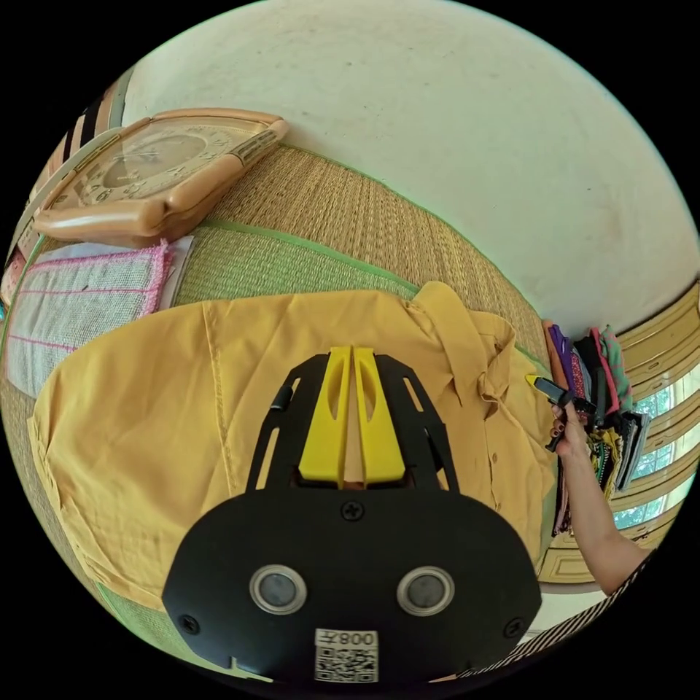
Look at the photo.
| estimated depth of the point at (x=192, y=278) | 15.5 centimetres |
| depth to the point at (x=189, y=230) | 15.6 centimetres |
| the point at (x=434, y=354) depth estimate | 22.7 centimetres |
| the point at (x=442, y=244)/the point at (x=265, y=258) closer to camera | the point at (x=265, y=258) |
